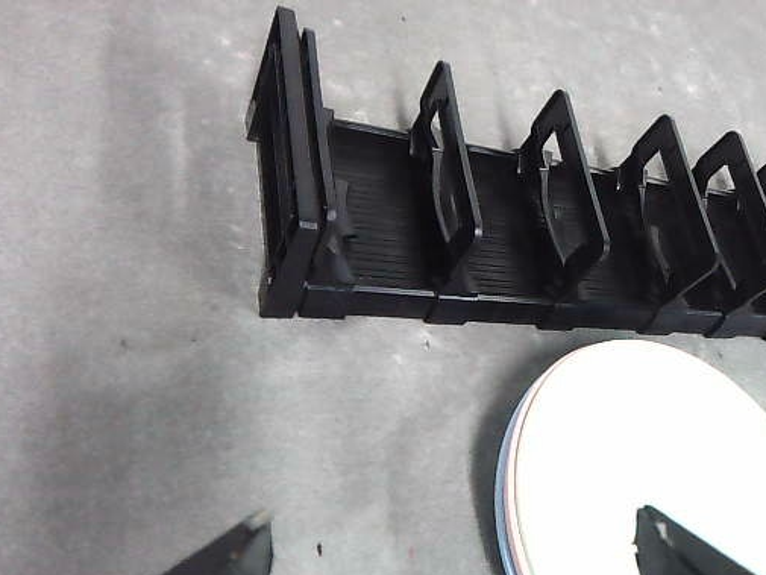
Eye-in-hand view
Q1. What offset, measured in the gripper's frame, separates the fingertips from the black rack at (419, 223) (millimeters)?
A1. 22 mm left; 9 mm up; 293 mm forward.

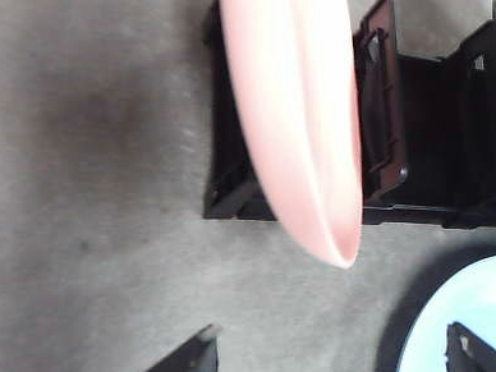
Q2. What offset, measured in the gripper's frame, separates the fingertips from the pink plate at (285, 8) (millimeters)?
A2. 16 mm left; 65 mm up; 87 mm forward.

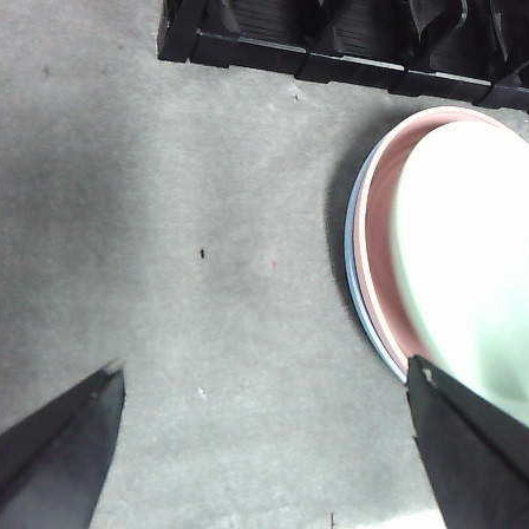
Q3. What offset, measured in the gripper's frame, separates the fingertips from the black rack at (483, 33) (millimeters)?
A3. 162 mm right; 79 mm up; 334 mm forward.

